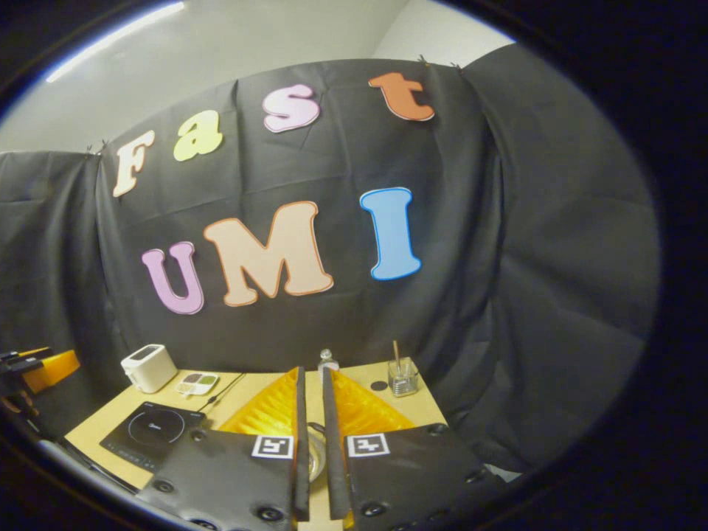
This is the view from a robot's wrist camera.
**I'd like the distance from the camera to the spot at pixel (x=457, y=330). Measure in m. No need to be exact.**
0.87 meters

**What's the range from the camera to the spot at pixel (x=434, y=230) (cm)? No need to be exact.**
81 centimeters

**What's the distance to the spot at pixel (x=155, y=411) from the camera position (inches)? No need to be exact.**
15 inches

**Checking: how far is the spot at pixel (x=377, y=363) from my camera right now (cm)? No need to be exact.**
83 centimeters

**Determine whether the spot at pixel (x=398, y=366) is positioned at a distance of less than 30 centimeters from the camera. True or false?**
false

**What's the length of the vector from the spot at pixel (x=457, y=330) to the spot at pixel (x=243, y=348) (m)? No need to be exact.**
0.85 meters

